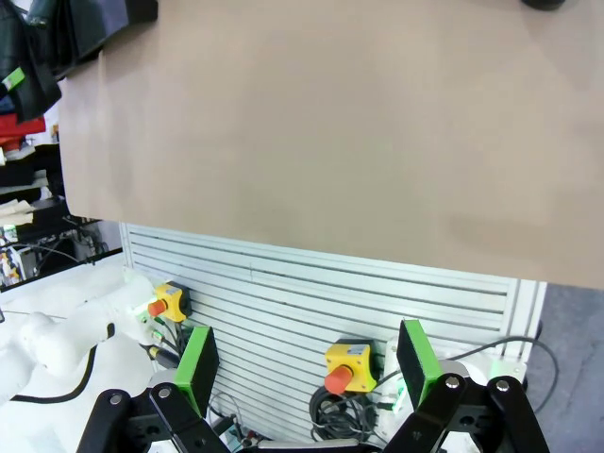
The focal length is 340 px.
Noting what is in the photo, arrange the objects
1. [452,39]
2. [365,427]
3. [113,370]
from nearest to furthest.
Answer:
[452,39], [365,427], [113,370]

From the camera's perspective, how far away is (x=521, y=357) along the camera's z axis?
432mm

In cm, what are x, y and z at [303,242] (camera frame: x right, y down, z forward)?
(0.3, 1.0, 43.2)

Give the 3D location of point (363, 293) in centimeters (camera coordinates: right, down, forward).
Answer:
(10.4, 9.8, 56.1)

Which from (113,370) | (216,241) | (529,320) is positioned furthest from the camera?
(113,370)

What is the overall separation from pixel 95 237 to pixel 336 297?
2956 mm

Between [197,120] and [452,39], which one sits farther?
[197,120]

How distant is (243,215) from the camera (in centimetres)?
47.4

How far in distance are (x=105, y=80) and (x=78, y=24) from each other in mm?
146

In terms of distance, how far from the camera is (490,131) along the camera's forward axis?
28.4 cm

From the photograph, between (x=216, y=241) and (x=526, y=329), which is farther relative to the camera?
(x=216, y=241)

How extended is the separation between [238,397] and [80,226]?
2856mm

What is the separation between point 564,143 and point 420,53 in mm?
168

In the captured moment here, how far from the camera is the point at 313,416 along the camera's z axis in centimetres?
65.1

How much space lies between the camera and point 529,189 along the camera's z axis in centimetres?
27.6

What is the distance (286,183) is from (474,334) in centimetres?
36.3

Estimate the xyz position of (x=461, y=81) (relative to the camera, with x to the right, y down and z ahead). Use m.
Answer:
(0.156, -0.148, 0.285)

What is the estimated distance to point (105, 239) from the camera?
2.69 m

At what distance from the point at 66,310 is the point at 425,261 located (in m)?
1.13

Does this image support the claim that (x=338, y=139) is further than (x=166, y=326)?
No

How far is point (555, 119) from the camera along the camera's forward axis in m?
0.24

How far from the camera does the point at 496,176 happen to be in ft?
0.95

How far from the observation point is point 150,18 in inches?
18.16
